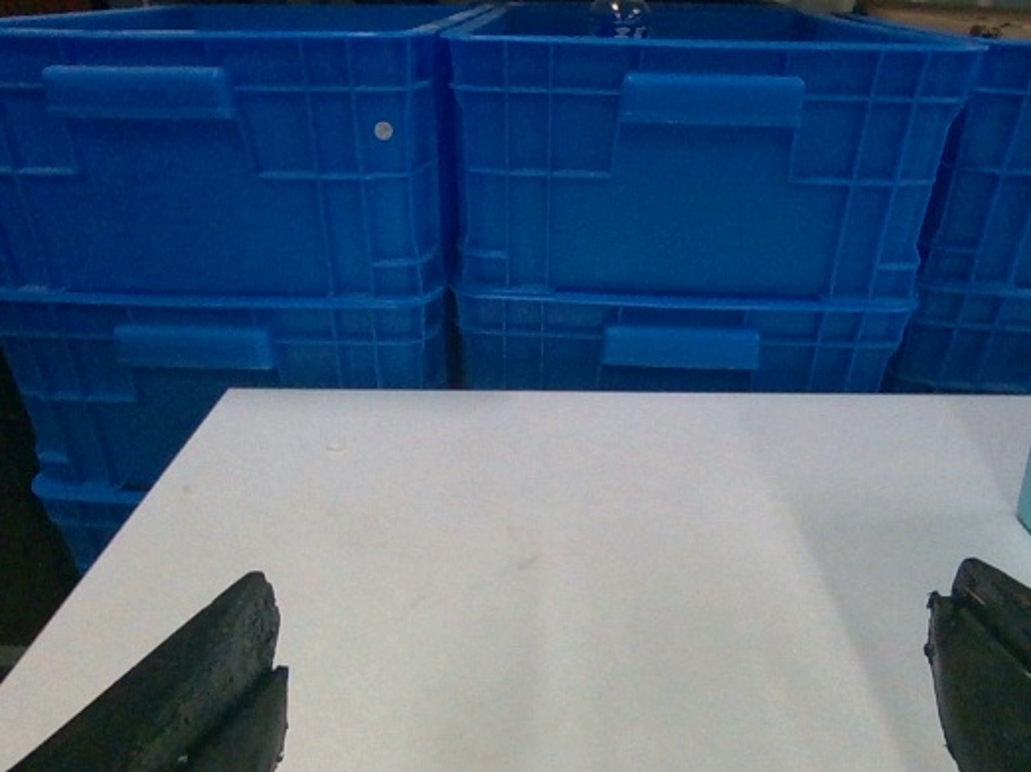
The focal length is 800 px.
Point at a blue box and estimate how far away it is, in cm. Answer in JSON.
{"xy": [751, 149], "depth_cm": 48.4}
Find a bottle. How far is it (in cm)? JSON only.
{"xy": [619, 10], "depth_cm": 75.2}
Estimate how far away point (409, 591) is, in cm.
36.7
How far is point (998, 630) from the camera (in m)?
0.09
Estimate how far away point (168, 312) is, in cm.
51.4
